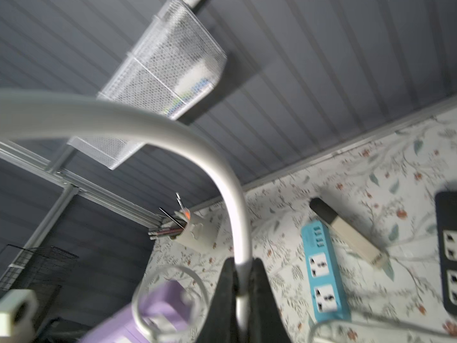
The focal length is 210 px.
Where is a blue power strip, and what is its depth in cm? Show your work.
Position in the image: (326, 290)
Opposite edges: (308, 275), (338, 269)
Span in pixels = sqrt((338 - 308)^2 + (275 - 269)^2) = 31 px
Real span: about 5.4 cm
Distance = focal length * real span / span in pixels = 210 * 5.4 / 31 = 36.6 cm
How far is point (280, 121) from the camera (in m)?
0.538
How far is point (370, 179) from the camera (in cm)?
44.6
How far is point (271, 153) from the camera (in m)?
0.623
